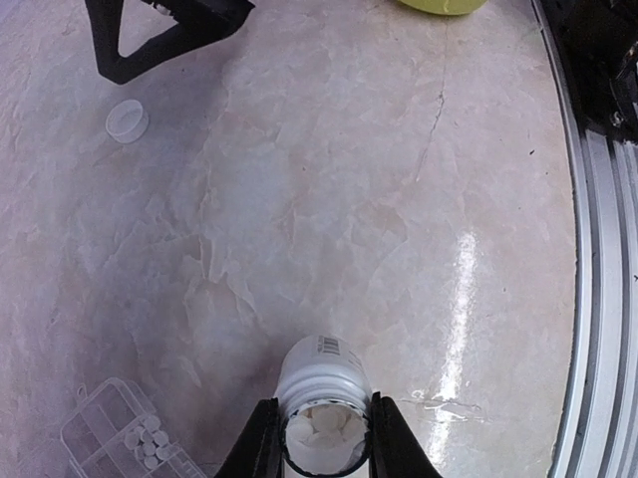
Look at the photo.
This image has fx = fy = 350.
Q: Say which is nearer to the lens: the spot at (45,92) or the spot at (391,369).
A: the spot at (391,369)
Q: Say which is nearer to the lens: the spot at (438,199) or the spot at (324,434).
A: the spot at (324,434)
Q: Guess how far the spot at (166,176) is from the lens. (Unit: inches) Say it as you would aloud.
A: eight inches
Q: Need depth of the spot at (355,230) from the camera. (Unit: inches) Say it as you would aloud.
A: seven inches
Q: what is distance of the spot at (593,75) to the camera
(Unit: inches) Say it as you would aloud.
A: eight inches
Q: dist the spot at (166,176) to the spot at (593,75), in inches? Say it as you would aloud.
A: thirteen inches
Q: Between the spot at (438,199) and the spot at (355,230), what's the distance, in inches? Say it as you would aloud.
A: two inches
